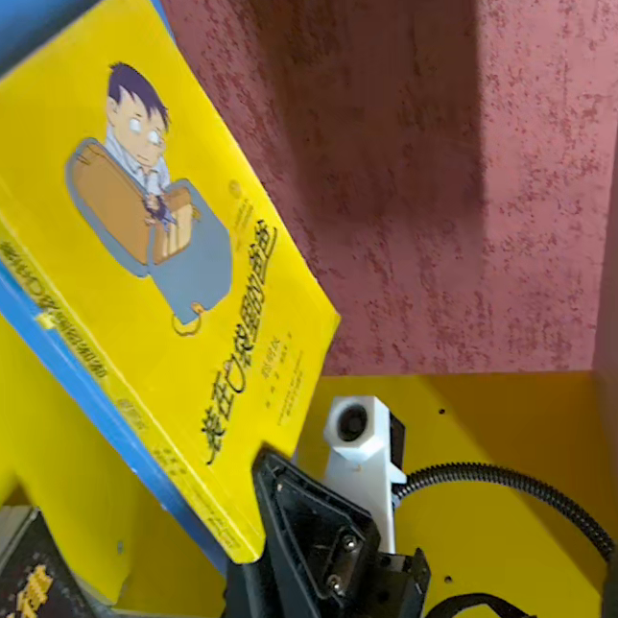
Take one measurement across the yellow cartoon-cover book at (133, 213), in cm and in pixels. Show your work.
True span: about 20.4 cm
Opposite edges: (25, 59), (295, 442)
Span in the image = sqrt((295 - 25)^2 + (442 - 59)^2) = 469 px
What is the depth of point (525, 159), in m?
0.60
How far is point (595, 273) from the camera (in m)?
0.70
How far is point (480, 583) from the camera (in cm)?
47.8
